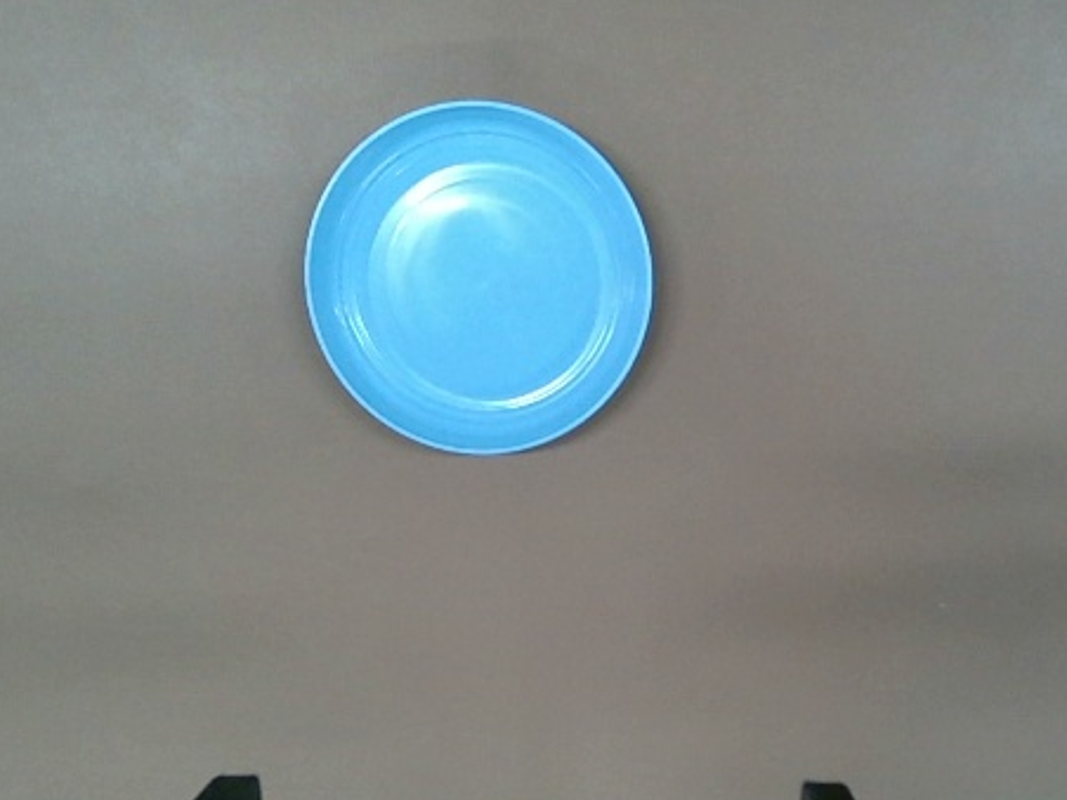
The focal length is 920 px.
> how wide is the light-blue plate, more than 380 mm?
nope
